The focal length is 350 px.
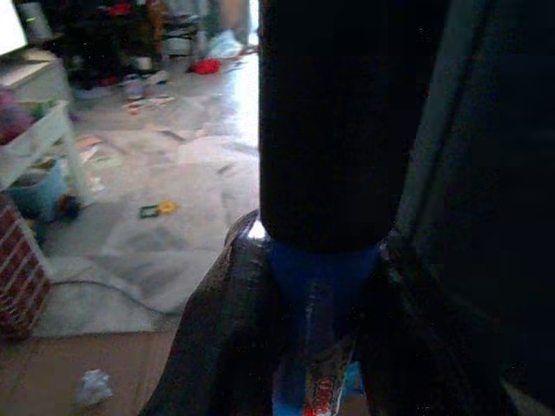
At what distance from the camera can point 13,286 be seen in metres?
0.90

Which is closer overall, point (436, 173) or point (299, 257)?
point (299, 257)

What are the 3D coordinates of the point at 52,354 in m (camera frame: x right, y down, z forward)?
(-0.581, 0.379, 0.920)

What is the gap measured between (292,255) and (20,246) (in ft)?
3.65

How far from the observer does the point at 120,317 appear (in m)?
1.01

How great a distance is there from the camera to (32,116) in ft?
3.83

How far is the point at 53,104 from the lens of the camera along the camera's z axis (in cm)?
121.3

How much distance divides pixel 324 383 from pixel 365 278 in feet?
0.11

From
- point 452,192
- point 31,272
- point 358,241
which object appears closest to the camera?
point 358,241

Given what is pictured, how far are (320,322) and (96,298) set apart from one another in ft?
3.82

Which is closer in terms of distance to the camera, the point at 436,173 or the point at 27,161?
the point at 436,173

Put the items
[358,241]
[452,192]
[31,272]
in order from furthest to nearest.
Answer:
[31,272], [452,192], [358,241]

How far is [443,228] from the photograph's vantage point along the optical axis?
848 millimetres

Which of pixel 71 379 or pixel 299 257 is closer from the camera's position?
pixel 299 257

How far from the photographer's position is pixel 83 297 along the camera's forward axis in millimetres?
1067

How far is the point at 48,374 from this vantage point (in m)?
0.88

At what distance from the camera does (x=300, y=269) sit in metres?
0.06

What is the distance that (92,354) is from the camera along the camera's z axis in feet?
3.03

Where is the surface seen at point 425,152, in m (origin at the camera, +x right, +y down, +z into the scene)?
(0.331, -0.125, 0.791)

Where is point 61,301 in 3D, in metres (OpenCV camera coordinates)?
(-0.641, 0.278, 1.053)

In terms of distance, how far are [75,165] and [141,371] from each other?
838mm

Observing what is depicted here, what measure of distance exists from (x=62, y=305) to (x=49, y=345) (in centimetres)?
12.9

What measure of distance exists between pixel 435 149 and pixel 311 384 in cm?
79.6
